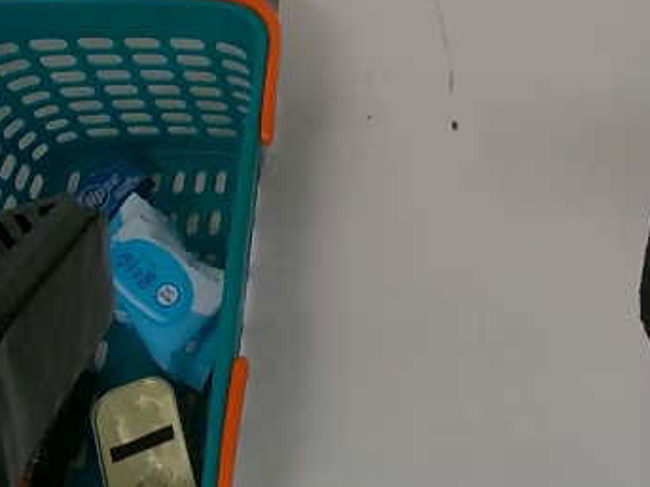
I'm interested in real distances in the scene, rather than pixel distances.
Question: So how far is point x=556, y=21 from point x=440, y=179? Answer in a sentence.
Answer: It comes to 152 mm.

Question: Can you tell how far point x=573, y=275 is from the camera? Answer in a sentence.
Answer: The depth is 442 mm.

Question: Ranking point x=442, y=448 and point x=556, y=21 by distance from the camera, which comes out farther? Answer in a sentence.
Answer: I'd go with point x=556, y=21.

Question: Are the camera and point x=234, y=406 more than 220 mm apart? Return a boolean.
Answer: true

